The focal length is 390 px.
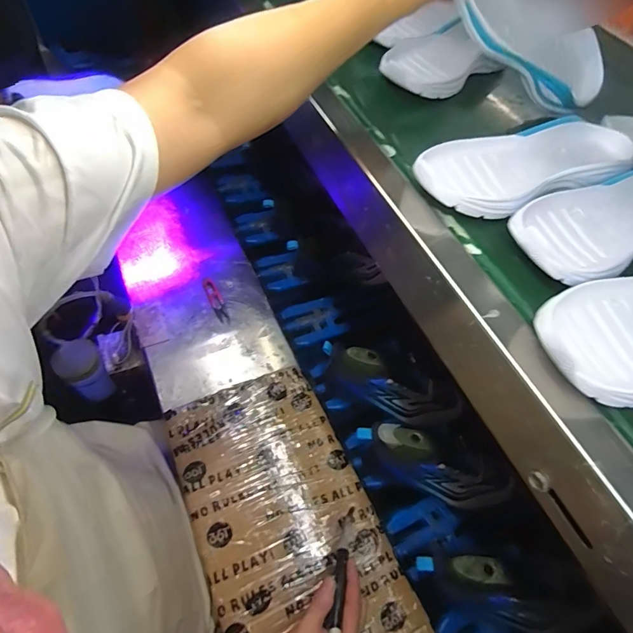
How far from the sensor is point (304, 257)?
0.85 meters

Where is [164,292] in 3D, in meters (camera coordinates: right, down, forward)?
(-0.285, -0.046, 0.738)

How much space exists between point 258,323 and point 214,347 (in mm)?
90

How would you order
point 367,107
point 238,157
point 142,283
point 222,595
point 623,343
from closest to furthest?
point 623,343, point 222,595, point 367,107, point 142,283, point 238,157

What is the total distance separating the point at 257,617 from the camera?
0.49m

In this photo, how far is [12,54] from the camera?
1.17 m

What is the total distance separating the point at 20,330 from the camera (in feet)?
0.79

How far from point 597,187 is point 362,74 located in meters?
0.35

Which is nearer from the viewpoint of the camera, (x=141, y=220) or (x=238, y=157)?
(x=141, y=220)

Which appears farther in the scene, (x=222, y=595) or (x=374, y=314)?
(x=374, y=314)

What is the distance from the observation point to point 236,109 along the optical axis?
0.34 meters

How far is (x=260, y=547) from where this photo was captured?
1.755ft

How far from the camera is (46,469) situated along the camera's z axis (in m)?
0.24

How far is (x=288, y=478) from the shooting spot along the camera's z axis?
58.4cm

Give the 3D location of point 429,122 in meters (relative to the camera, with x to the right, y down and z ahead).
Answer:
(0.179, -0.307, 0.624)

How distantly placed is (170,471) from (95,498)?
32.7cm

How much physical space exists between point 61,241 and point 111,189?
0.05 metres

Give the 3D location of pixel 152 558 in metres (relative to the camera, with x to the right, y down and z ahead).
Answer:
(-0.146, 0.215, 0.350)

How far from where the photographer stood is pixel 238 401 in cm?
63.4

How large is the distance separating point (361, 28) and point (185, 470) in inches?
23.05

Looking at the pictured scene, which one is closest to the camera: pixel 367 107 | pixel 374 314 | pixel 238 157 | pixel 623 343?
pixel 623 343

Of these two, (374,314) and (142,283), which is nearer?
(142,283)

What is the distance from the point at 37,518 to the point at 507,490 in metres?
0.65
